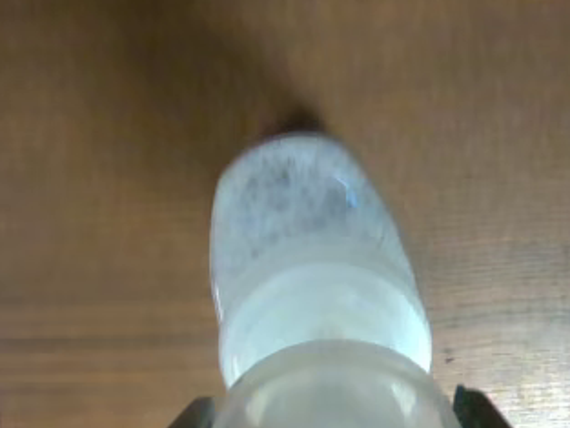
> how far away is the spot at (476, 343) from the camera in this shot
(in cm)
Around 24.2 cm.
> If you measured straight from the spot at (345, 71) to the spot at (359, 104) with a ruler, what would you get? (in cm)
It's about 1.4 cm.
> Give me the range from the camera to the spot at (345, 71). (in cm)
Depth: 22.5 cm.
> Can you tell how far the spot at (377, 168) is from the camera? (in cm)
Around 23.1 cm.
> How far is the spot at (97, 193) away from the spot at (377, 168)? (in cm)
Close to 11.1 cm.
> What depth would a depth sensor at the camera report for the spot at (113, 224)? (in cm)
Its depth is about 23.8 cm.
